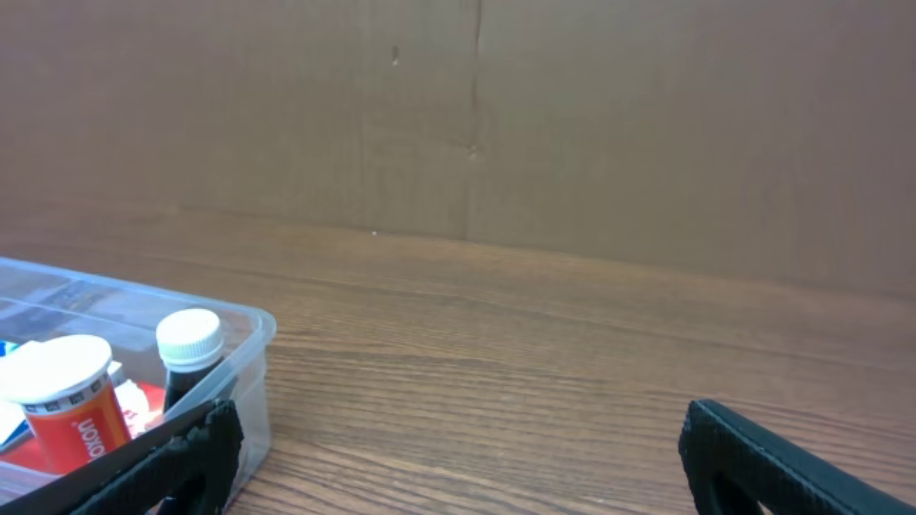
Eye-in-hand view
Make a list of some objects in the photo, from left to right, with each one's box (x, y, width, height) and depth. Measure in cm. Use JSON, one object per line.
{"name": "clear plastic bin", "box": [0, 258, 276, 247], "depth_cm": 33.5}
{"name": "orange bottle white lid", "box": [0, 335, 112, 70], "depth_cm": 17.8}
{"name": "dark bottle white cap", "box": [156, 308, 67, 65], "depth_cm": 23.4}

